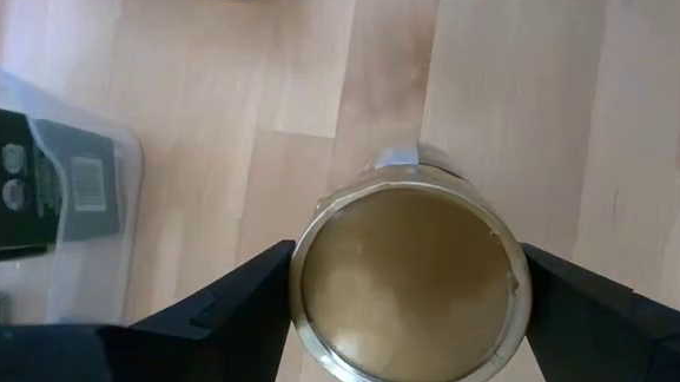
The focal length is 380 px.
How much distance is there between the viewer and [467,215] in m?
0.084

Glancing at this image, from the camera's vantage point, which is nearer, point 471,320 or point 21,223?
point 471,320

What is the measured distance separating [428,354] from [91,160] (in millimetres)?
193

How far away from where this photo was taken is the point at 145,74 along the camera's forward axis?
0.231 meters

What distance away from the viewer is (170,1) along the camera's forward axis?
23.1 centimetres

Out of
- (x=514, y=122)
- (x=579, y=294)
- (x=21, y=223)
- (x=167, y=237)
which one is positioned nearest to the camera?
(x=579, y=294)

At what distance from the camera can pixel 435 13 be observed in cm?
21.3

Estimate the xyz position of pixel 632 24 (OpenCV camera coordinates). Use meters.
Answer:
(0.160, -0.091, 0.200)

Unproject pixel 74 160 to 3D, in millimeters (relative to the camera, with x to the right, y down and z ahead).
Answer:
(-129, -15, 190)

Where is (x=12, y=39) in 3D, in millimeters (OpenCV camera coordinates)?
(-200, -92, 242)

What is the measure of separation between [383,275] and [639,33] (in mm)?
217

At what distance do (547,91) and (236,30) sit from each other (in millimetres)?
180

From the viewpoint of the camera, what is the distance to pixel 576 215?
200mm

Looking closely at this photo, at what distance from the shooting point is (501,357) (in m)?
0.085

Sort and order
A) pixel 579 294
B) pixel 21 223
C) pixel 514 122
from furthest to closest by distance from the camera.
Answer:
pixel 514 122, pixel 21 223, pixel 579 294

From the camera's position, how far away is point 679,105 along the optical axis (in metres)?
0.196

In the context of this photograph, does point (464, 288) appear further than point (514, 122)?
No

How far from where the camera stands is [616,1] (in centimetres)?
20.1

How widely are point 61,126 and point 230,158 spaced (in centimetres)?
7.9

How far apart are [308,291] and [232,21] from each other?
0.191 m

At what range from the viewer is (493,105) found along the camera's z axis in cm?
20.7

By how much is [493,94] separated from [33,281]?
0.946 feet

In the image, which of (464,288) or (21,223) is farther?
(21,223)
